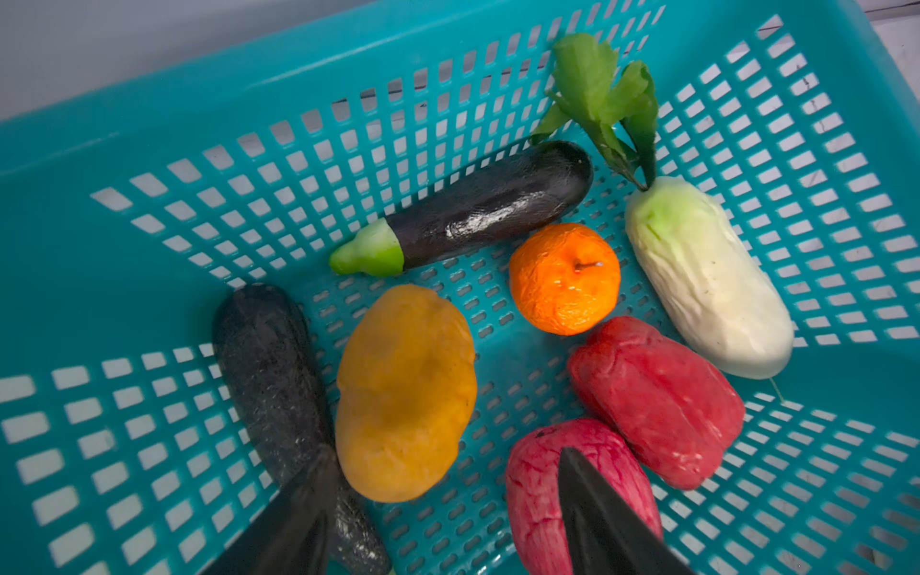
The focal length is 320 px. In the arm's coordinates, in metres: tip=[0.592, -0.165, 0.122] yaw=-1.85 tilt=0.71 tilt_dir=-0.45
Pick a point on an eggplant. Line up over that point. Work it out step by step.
Eggplant: pixel (512, 196)
Going straight down, the gripper lands at: (435, 440)
Gap right in the picture ≈ 0.042 m
Gap up in the picture ≈ 0.109 m
Picture right, in the arm's axes = (cos(yaw), sin(yaw)) = (cos(-1.85), sin(-1.85)) = (-0.276, -0.961)
Picture up, in the arm's axes = (-sin(yaw), cos(yaw)) = (0.961, -0.276)
Move = gap right * picture right + gap up * picture up = 0.042 * (-0.276, -0.961) + 0.109 * (0.961, -0.276) = (0.093, -0.070) m
Goal = tip + move = (0.592, -0.165) + (0.093, -0.070) = (0.685, -0.235) m
Distance to move = sqrt(0.093^2 + (-0.070)^2) = 0.116 m
Lined up to begin with (within 0.02 m)? 0.116 >= 0.02, so no
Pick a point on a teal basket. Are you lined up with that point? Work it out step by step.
Teal basket: pixel (189, 184)
Going straight down, the gripper lands at: (435, 440)
Gap right in the picture ≈ -0.085 m
Gap up in the picture ≈ 0.083 m
Picture right, in the arm's axes = (cos(yaw), sin(yaw)) = (cos(-1.85), sin(-1.85)) = (-0.276, -0.961)
Picture up, in the arm's axes = (-sin(yaw), cos(yaw)) = (0.961, -0.276)
Move = gap right * picture right + gap up * picture up = -0.085 * (-0.276, -0.961) + 0.083 * (0.961, -0.276) = (0.103, 0.059) m
Goal = tip + move = (0.592, -0.165) + (0.103, 0.059) = (0.695, -0.106) m
Distance to move = sqrt(0.103^2 + 0.059^2) = 0.119 m
Lined up (within 0.02 m)? 0.119 >= 0.02, so no
